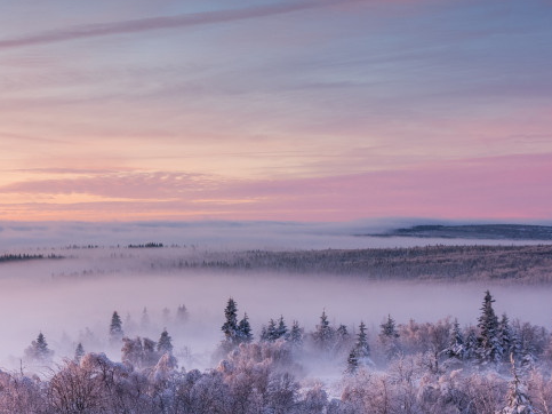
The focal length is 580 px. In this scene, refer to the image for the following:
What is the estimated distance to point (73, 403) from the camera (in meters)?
48.6

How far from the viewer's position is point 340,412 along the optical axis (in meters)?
65.4

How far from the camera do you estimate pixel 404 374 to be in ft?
243

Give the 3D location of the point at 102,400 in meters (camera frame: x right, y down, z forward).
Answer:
(-15.82, 17.61, 51.39)

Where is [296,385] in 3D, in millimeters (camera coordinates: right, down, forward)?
(1882, 20959, 70330)

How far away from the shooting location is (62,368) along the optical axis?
5285 cm

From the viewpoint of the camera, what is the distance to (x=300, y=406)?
64.6 m

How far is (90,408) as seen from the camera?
50262 millimetres

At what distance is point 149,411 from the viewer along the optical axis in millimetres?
56022

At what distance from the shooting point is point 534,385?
6132 cm

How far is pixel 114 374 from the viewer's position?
184 feet

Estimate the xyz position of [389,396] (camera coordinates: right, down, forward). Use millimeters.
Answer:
(10342, 18284, 59705)
